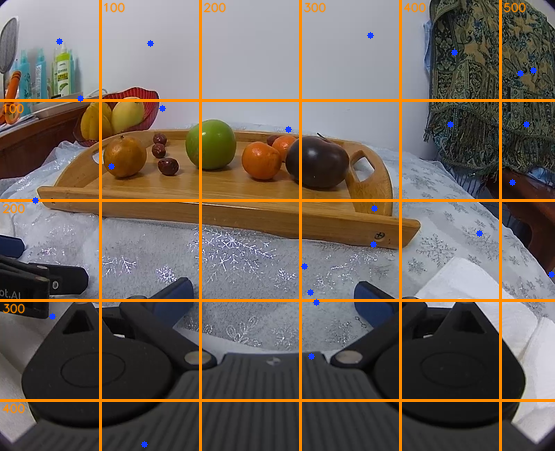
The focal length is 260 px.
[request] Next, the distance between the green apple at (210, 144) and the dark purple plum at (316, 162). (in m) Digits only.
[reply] 0.113
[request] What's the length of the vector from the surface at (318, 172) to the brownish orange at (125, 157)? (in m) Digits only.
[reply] 0.204
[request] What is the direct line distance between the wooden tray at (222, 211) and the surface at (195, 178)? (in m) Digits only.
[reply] 0.103
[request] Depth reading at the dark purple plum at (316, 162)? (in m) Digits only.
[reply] 0.236
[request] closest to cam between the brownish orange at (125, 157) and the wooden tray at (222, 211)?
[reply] wooden tray
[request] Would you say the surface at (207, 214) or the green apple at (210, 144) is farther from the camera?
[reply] green apple at (210, 144)
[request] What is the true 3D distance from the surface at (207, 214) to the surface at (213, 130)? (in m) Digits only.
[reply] 0.119
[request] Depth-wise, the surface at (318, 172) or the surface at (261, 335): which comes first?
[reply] surface at (261, 335)
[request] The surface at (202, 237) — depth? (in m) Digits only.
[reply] 0.185
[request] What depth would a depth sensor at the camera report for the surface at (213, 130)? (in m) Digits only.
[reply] 0.260
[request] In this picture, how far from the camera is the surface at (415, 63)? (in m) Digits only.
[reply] 0.531
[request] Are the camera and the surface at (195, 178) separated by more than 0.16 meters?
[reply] yes
